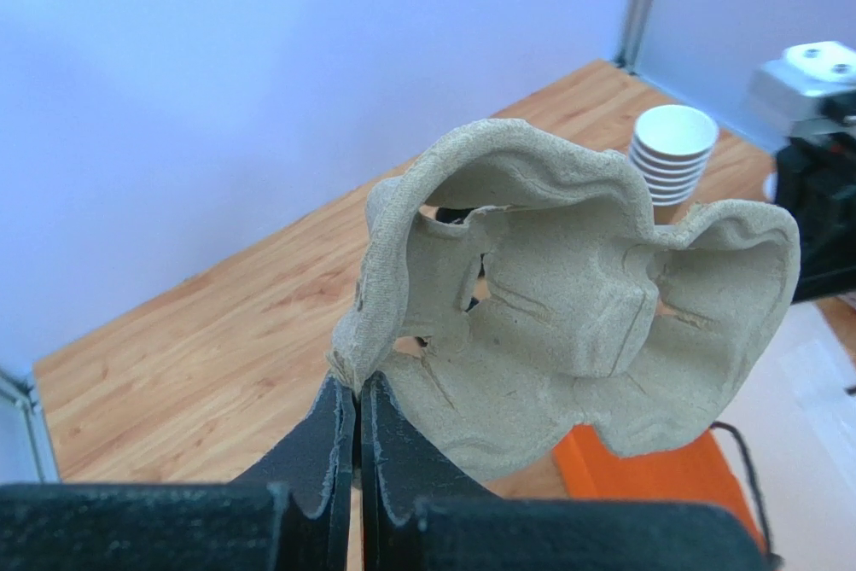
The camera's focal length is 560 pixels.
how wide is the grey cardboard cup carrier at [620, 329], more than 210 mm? no
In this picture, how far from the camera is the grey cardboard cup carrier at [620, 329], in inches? 6.2
